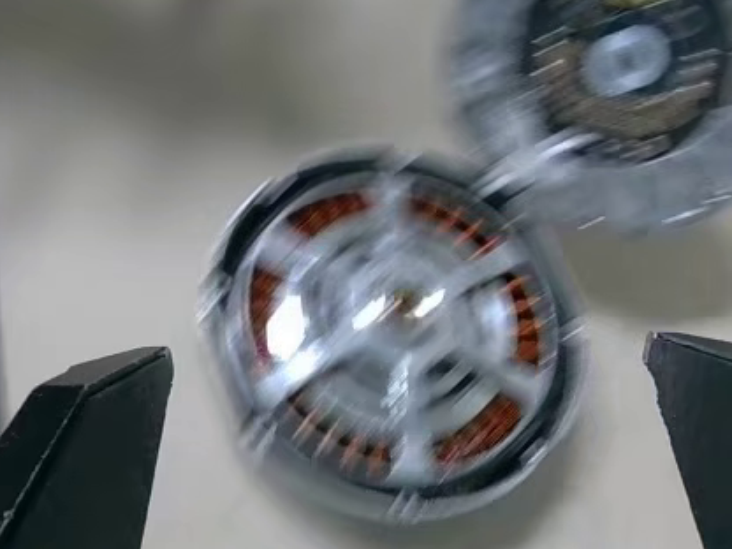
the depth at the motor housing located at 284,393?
16.2 cm
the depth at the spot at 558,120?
18.4 cm
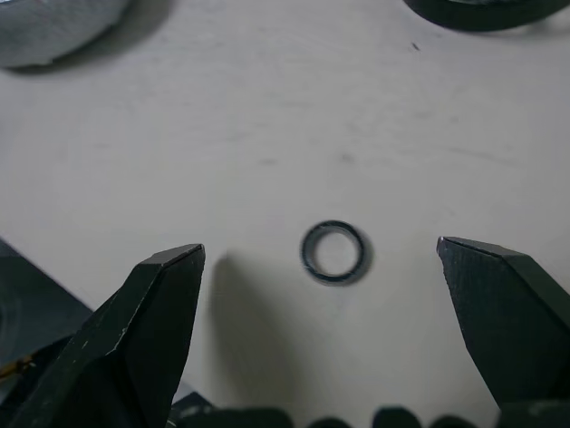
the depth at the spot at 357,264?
10.9 cm
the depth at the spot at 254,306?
10.7 cm
